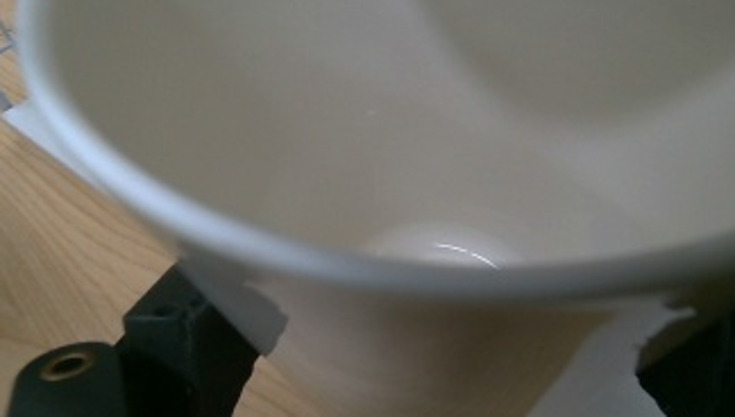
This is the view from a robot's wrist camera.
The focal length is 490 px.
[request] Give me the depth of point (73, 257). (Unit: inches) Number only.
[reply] 7.4
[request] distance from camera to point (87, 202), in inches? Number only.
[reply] 8.0
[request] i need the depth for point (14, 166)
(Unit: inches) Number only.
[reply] 8.5
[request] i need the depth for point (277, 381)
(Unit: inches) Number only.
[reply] 6.3
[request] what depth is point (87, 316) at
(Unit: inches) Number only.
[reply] 6.8
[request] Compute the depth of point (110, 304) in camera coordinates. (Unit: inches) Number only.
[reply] 6.9
